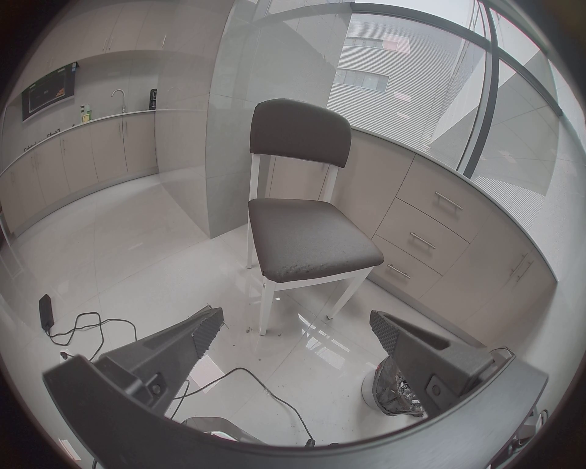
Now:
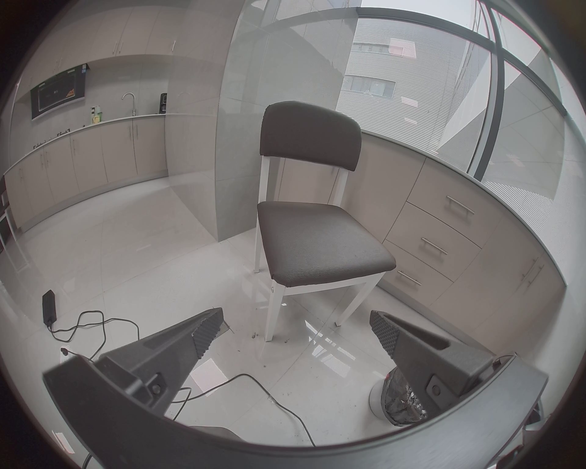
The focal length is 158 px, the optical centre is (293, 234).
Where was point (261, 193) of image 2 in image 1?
[251, 190]
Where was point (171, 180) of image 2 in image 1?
[162, 177]
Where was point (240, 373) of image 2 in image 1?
[236, 367]
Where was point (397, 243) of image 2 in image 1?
[386, 237]
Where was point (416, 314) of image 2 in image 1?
[406, 306]
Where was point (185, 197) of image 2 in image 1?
[176, 194]
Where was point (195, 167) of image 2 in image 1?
[186, 164]
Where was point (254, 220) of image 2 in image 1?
[245, 217]
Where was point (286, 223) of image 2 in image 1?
[276, 221]
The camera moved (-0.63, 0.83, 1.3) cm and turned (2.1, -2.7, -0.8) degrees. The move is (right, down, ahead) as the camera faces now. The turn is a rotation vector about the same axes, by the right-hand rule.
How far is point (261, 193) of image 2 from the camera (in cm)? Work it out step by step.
Same point in image 1: (251, 190)
Lens distortion: small
With the camera's turn undone = (251, 190) rotated by (-2.1, 2.7, 0.8) degrees = (260, 196)
Shift in y = 196 - 193 = 3 px, too small to triangulate
Depth by eye: about 57.9 cm
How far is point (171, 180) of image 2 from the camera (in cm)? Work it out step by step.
Same point in image 1: (162, 177)
Lens distortion: too large to triangulate
Depth by eye: about 130.7 cm
